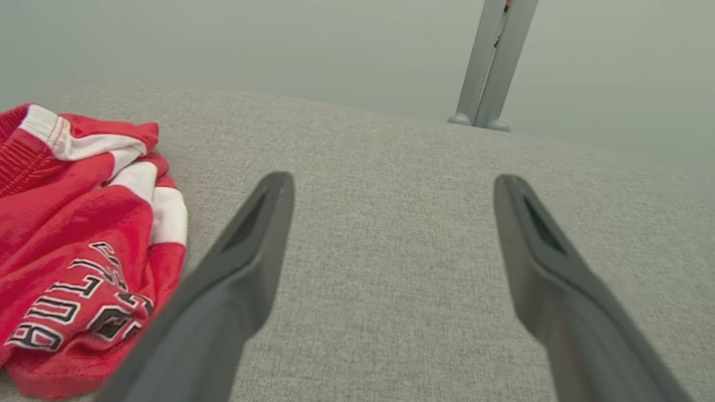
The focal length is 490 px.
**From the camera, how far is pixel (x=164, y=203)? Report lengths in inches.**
10.4

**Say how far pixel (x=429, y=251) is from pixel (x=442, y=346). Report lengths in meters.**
0.064

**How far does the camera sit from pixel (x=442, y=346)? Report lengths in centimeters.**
23.5

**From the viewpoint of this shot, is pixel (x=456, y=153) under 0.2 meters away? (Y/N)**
N.

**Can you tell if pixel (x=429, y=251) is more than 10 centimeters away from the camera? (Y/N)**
Y.

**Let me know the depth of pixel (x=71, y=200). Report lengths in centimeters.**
23.3

